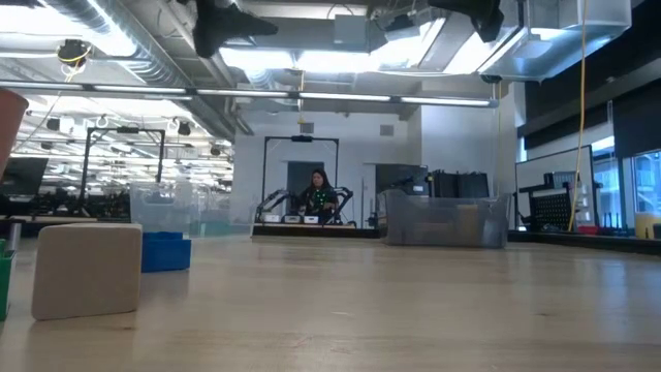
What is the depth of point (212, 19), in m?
0.39
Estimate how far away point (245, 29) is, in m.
0.38
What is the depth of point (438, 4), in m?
0.41
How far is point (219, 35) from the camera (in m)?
0.38
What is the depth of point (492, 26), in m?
0.43
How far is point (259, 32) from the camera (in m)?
0.38
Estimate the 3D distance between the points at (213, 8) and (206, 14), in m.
0.01
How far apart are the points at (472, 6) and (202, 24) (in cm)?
32.0
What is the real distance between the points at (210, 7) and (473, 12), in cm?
31.5
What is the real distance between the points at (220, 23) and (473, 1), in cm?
30.0
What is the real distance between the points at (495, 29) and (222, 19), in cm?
33.9
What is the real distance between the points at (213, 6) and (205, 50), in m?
0.05
